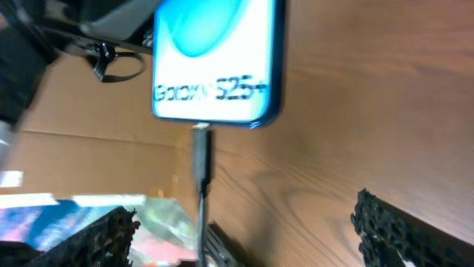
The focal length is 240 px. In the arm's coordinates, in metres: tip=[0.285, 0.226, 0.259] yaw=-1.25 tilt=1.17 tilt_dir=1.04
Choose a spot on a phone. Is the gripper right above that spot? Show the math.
Phone: at (219, 41)
Where the gripper would land: (466, 219)
Offset right in the image ≈ 0.024 m, after correcting for the viewing angle (in raw pixels, the point is left of the landing spot)
Offset up in the image ≈ 0.059 m
Image right, in the arm's axes = (cos(yaw), sin(yaw)) = (cos(-1.25), sin(-1.25)) = (0.315, -0.949)
Image up, in the arm's axes = (-sin(yaw), cos(yaw)) = (0.949, 0.315)
Move = offset right × image right + offset up × image up = 0.024 × (0.315, -0.949) + 0.059 × (0.949, 0.315) = (0.064, -0.004) m
Goal = tip + move = (0.285, 0.226) + (0.064, -0.004) = (0.349, 0.222) m
Distance to move = √(0.064² + (-0.004)²) = 0.064 m
Lined up (within 0.02 m)? 0.064 ≥ 0.02, so no
